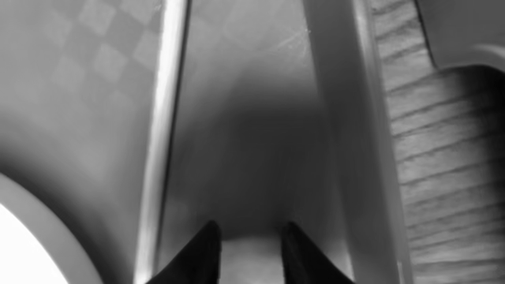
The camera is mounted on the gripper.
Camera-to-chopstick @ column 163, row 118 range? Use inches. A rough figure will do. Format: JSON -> {"result_in": 4}
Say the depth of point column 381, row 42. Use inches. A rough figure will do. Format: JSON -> {"result_in": 3}
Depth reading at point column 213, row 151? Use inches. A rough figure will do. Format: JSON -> {"result_in": 4}
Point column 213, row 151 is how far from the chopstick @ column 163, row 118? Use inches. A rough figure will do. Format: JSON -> {"result_in": 1}
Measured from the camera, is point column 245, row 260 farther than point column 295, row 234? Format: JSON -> {"result": true}
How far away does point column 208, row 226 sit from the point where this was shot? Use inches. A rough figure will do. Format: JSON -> {"result_in": 3}
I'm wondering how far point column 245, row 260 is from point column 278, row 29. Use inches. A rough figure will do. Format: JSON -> {"result_in": 4}
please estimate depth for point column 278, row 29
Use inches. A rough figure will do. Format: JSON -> {"result_in": 4}
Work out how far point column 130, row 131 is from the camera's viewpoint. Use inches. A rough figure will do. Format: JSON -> {"result_in": 4}
